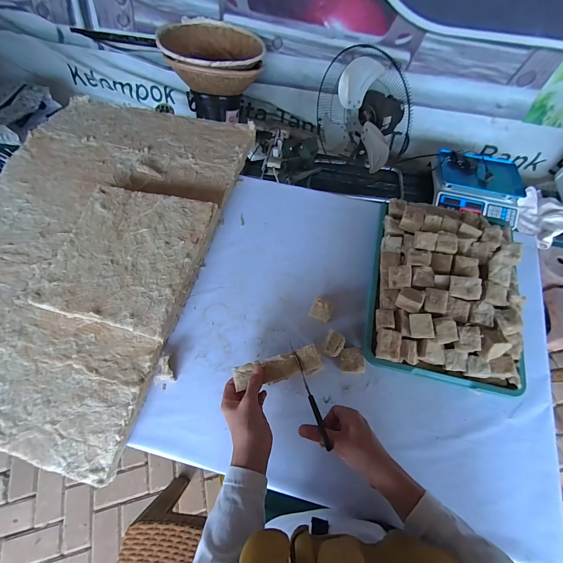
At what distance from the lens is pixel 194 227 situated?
56.0cm

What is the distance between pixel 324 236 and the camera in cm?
62.3

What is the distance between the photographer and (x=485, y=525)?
1.392ft

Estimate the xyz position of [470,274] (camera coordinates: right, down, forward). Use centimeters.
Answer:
(32.6, -1.2, 48.3)

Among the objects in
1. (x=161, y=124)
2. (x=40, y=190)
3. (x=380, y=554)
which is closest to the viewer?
(x=380, y=554)

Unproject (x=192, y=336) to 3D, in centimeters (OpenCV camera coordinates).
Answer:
(-17.0, 10.6, 53.4)

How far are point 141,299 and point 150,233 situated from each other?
139mm

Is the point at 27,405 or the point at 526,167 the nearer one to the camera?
the point at 27,405

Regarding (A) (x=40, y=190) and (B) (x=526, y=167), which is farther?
(B) (x=526, y=167)

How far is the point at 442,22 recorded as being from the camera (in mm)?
1089

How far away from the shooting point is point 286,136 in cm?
126.9

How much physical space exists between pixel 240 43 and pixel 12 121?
1.109 m

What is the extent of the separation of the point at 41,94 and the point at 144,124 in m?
1.141

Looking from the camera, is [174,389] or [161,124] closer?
[174,389]

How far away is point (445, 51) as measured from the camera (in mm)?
1099

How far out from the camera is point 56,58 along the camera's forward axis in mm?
1501

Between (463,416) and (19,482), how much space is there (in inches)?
59.87

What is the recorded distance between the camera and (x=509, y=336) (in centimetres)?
47.6

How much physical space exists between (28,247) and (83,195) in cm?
15.6

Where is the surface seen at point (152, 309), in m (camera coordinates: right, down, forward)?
(-0.229, 0.049, 0.495)

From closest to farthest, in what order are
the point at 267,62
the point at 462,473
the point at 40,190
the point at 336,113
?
the point at 462,473, the point at 40,190, the point at 336,113, the point at 267,62

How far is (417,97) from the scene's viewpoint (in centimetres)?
125.1

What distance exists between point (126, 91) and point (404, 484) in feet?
6.401
